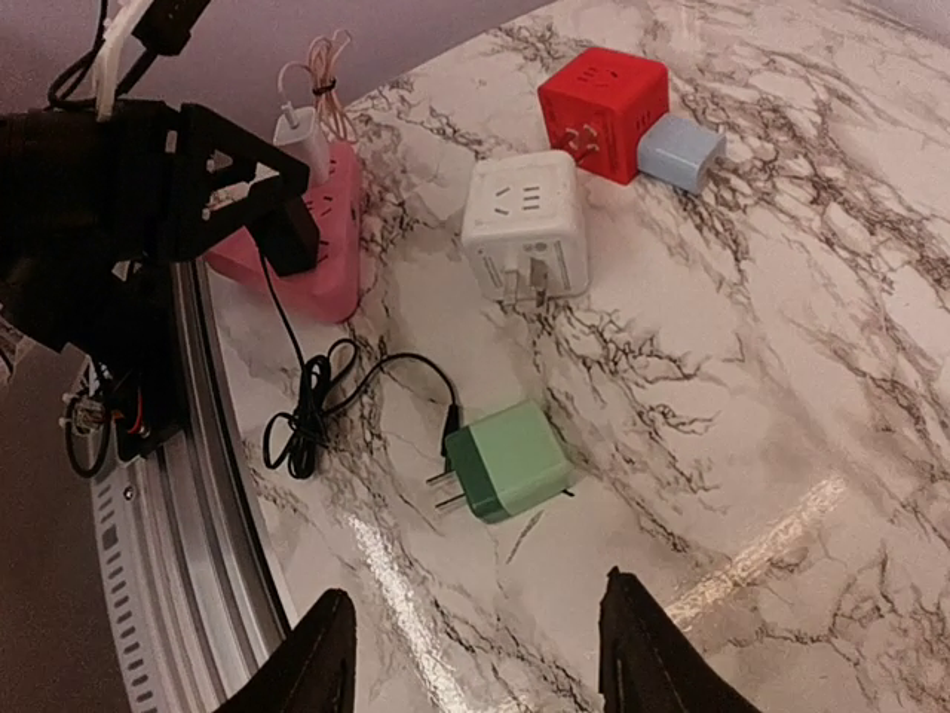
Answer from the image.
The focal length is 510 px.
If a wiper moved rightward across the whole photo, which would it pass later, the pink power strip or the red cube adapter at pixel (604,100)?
the red cube adapter
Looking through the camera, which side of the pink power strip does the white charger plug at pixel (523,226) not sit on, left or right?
left
